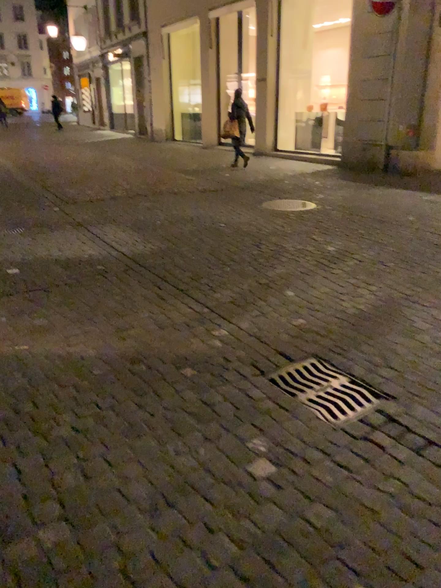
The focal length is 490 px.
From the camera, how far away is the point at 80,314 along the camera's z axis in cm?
312

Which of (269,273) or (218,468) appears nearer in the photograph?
(218,468)

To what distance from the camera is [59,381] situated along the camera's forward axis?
238cm

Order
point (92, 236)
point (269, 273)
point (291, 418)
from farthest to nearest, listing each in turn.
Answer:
point (92, 236)
point (269, 273)
point (291, 418)

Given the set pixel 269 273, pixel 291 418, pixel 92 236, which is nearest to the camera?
pixel 291 418

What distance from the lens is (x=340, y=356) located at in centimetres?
266

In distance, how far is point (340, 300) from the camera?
333cm

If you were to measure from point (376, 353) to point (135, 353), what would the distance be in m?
1.32

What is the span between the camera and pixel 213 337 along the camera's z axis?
9.39 ft

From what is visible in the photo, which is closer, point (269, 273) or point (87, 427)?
point (87, 427)

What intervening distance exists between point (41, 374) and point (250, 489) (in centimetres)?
127

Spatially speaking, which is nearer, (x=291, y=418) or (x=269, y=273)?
(x=291, y=418)

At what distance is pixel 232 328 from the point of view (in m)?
2.98

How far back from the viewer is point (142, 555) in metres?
1.45

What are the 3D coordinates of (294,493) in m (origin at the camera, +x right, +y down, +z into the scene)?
(0.26, 0.73, 1.71)

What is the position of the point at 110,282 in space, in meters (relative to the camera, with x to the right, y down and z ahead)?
(-0.83, -0.04, 3.68)

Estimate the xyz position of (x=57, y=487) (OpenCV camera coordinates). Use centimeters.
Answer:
(-58, 71, 173)

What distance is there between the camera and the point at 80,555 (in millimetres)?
1453

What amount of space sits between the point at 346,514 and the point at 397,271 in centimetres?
259

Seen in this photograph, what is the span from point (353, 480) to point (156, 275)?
241 cm

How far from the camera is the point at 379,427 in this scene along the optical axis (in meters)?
2.07

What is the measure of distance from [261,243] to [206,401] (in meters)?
2.54

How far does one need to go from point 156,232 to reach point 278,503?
12.0 ft
